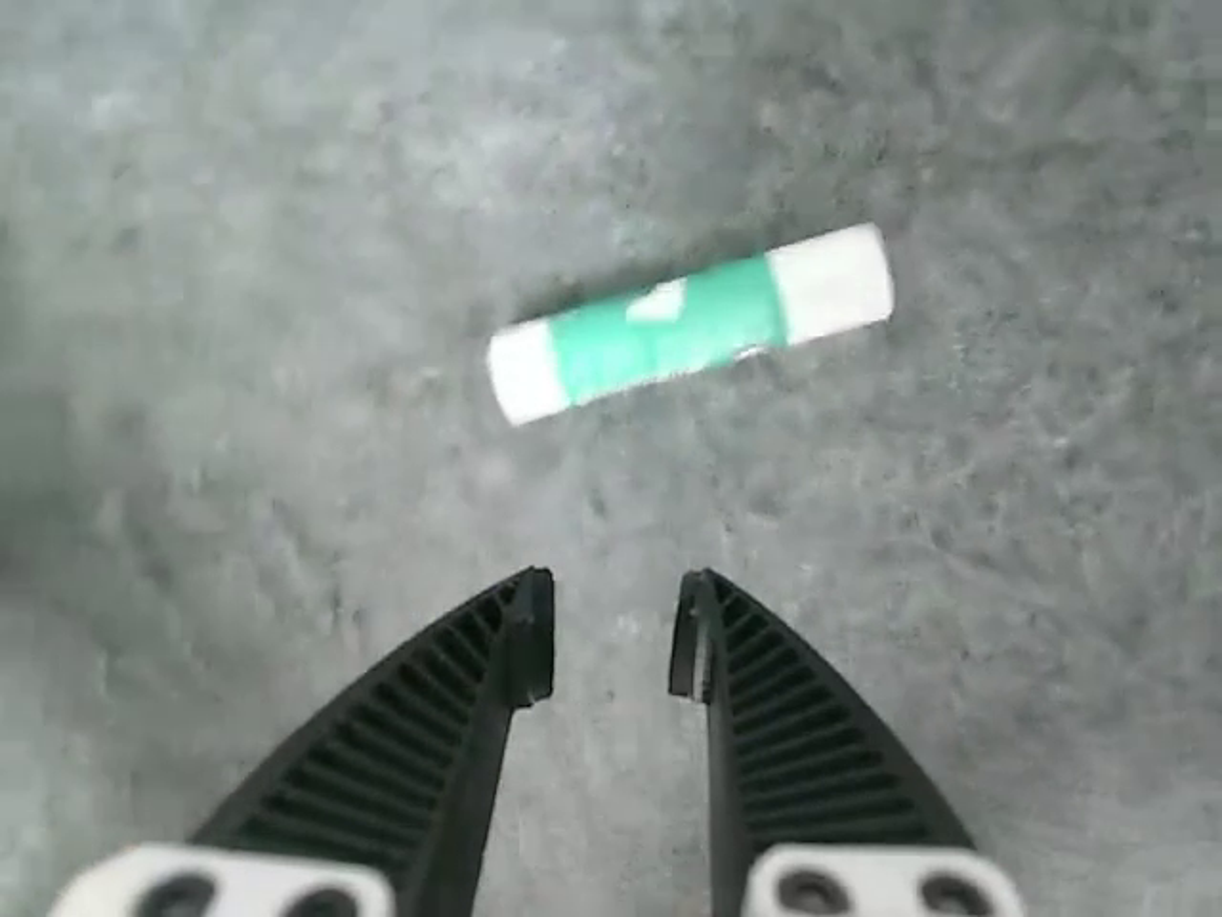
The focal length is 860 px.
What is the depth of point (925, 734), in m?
0.215
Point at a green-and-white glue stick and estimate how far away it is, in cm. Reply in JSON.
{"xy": [688, 321], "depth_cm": 17.4}
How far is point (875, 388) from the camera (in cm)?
19.3
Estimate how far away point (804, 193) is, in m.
0.183
